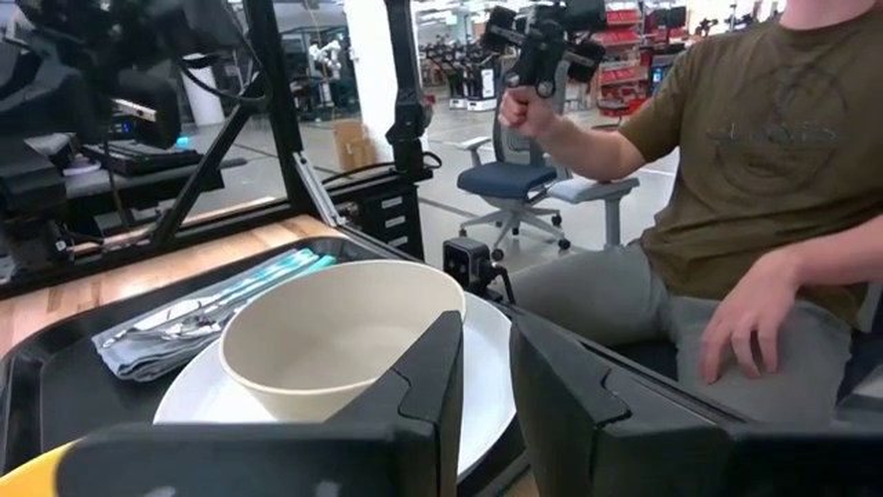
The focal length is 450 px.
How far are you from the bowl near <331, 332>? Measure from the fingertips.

0.307 metres

